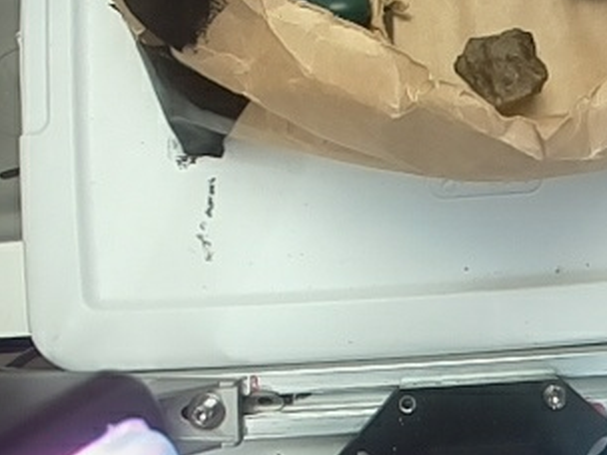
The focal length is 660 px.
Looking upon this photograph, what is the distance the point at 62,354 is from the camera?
0.303m

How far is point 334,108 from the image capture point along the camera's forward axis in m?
0.171

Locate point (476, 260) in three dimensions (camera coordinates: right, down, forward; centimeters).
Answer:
(7.2, 1.4, 27.2)

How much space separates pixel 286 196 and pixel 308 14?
0.426 ft

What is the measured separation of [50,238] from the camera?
30.4cm

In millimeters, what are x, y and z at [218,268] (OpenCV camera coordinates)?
(-37, 18, 292)

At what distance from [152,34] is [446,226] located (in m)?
0.146

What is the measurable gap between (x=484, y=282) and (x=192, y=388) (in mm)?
131

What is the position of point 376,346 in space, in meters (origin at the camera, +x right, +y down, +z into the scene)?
(0.030, 0.050, 0.279)

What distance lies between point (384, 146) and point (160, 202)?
0.487ft

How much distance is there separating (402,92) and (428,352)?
0.490ft

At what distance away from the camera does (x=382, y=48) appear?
0.159 metres

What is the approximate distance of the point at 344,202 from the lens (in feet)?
0.926

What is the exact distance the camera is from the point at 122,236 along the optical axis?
0.300 meters

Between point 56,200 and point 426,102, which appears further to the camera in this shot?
point 56,200

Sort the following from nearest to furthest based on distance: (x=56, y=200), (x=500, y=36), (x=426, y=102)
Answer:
(x=426, y=102) < (x=500, y=36) < (x=56, y=200)

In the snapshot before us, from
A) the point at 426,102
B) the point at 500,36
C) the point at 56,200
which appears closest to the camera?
the point at 426,102

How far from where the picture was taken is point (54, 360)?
30.4 cm

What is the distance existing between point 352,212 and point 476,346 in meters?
0.077

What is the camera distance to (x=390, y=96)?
6.26 inches

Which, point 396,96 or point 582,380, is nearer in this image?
point 396,96

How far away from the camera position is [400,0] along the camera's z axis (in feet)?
0.903
